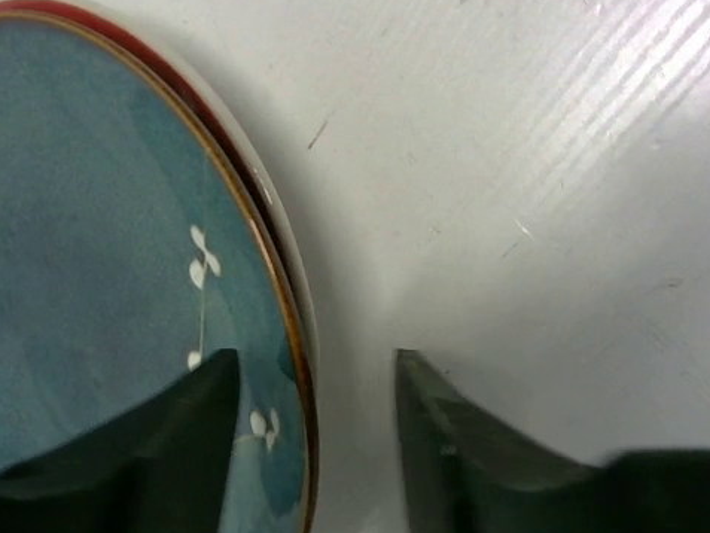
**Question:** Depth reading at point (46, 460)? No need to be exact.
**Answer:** 8 cm

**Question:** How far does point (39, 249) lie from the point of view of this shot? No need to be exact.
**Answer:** 20 cm

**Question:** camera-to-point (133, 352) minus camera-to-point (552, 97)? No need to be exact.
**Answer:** 6 cm

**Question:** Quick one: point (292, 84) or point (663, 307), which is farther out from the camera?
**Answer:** Point (292, 84)

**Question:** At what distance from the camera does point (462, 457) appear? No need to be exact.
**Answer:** 8 cm

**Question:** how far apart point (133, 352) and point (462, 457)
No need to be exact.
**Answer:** 14 cm

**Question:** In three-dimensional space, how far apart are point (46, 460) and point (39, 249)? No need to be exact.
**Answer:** 15 cm

